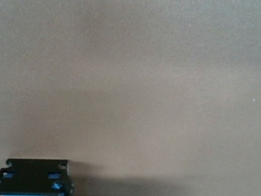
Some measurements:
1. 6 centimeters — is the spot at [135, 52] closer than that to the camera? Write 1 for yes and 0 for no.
0
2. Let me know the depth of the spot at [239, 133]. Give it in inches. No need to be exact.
6 inches or so.
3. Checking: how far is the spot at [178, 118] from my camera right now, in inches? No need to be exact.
6 inches, roughly.
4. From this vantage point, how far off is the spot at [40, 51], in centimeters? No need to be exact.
Roughly 13 centimeters from the viewpoint.
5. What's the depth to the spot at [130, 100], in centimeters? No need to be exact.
14 centimeters.
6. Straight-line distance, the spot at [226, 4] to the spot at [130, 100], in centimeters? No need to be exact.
It comes to 6 centimeters.
